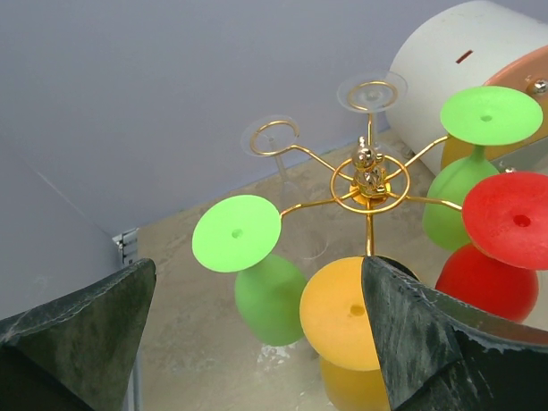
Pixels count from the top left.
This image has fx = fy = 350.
Is the surface at [257, 132] less than 20 cm out from the lens? Return a boolean.
Answer: false
Is the surface at [527, 230] less than 12 cm out from the lens? Return a boolean.
Answer: false
Is the surface at [528, 237] less than 45 cm out from the lens? Return a boolean.
Answer: true
